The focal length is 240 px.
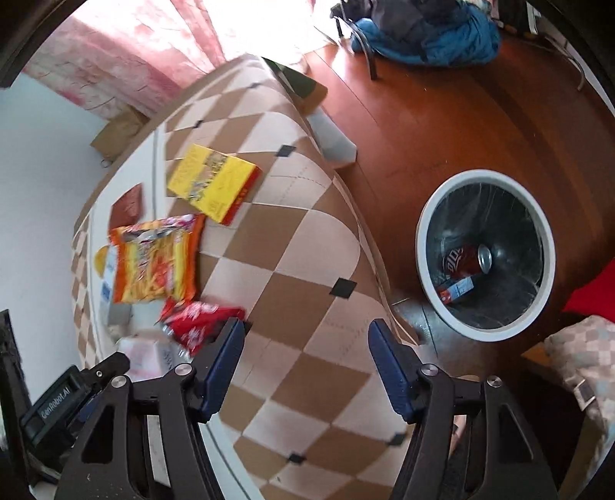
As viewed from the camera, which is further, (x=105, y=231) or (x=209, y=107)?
(x=105, y=231)

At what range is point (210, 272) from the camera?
7.46 inches

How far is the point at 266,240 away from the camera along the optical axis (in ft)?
0.576

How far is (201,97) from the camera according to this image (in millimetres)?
244

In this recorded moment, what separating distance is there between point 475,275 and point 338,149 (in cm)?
45.5

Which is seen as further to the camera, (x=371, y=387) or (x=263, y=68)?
(x=263, y=68)

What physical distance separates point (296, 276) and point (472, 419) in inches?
5.34

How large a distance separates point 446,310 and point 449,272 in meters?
0.235

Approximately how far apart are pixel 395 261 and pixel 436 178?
261 mm

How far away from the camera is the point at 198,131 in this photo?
0.748ft

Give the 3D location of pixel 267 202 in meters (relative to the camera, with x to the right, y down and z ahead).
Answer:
(-0.030, -0.047, 0.180)

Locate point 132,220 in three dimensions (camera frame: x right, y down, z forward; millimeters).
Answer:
(-211, -51, 230)

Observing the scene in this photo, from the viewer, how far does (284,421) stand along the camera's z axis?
15.2cm

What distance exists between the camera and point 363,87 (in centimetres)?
65.2

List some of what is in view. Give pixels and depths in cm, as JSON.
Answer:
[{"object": "wooden floor", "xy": [404, 123], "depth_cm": 59.1}]

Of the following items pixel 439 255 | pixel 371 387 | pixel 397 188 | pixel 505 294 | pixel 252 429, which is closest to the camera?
pixel 371 387

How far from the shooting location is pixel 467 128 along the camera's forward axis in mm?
521

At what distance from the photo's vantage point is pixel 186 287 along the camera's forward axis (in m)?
0.179
